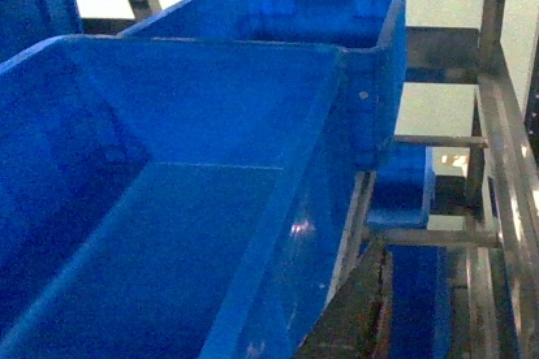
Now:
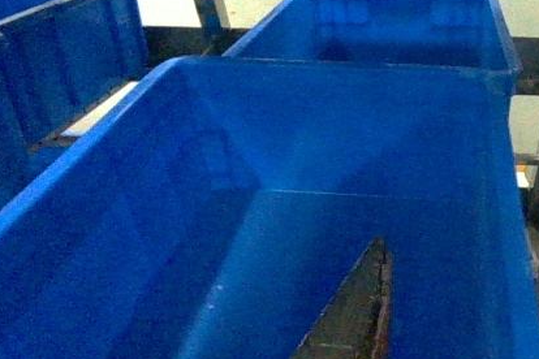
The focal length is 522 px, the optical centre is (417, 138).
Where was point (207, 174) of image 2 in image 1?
[100, 147]
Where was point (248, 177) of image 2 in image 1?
[139, 150]
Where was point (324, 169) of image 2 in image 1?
[209, 143]
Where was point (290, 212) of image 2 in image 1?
[176, 182]
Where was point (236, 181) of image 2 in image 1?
[129, 154]
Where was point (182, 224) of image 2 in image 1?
[69, 191]
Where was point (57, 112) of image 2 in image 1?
out of view
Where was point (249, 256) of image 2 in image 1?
[126, 221]
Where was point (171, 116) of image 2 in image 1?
[52, 89]
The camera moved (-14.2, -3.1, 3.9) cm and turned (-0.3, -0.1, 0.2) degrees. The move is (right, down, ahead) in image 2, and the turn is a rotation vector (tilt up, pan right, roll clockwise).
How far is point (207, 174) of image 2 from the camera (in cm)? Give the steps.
Same point in image 1: (100, 147)
Lens distortion: small
Without the rotation = (100, 147) rotated by (0.3, 0.1, -0.2) degrees = (101, 145)
Parallax in x = 101 − 207 = -106 px
Pixels from centre = 101 − 417 = -316 px
Depth = (focal length × move right − pixels from centre × move ahead) / parallax = (522 × (-14.2) − (-316) × 3.9) / (-106) = (-7412.4 − (-1232.4)) / (-106) = -6180 / (-106) = 58.3 cm
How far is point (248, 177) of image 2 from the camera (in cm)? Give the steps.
Same point in image 1: (139, 150)
Lens distortion: small
Without the rotation = (139, 150) rotated by (0.3, 0.1, -0.2) degrees = (140, 148)
Parallax in x = 140 − 248 = -108 px
Pixels from centre = 140 − 417 = -277 px
Depth = (focal length × move right − pixels from centre × move ahead) / parallax = (522 × (-14.2) − (-277) × 3.9) / (-108) = (-7412.4 − (-1080.3)) / (-108) = -6332.1 / (-108) = 58.6 cm
